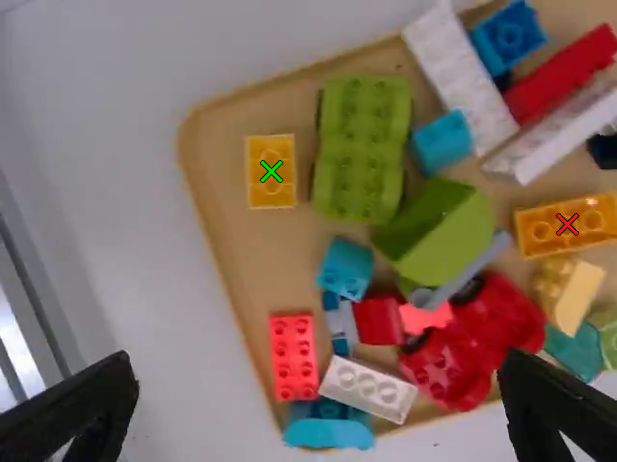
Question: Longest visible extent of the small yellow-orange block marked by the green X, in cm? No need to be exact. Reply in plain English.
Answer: I'd say 5 centimetres.

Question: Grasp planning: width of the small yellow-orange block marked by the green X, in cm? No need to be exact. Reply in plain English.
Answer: Maybe 3 centimetres.

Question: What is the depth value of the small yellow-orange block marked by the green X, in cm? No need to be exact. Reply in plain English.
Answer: Maybe 25 centimetres.

